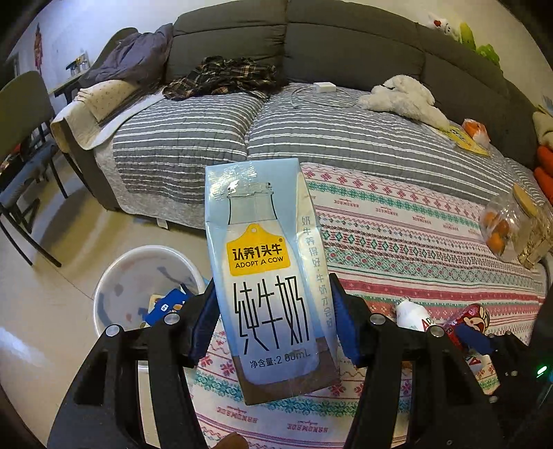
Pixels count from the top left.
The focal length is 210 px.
* **width of the pale blue milk carton at (269, 276) (mm):** 54
